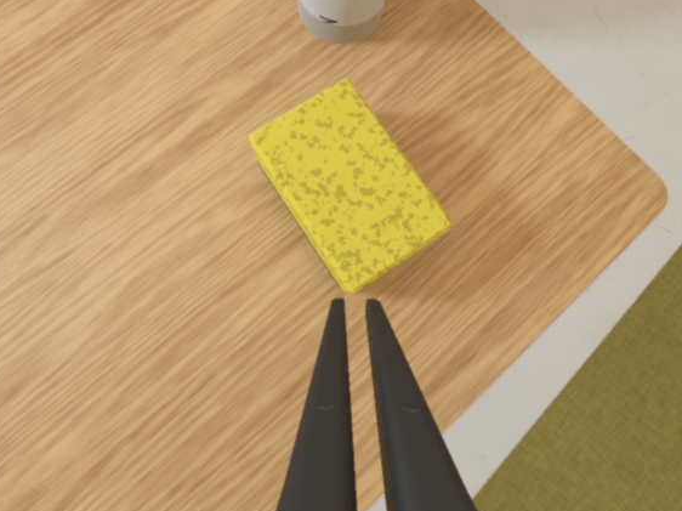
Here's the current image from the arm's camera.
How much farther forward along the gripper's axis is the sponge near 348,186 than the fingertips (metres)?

0.066 meters

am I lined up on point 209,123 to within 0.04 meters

No

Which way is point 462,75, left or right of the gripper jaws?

Right

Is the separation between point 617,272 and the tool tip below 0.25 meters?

Yes

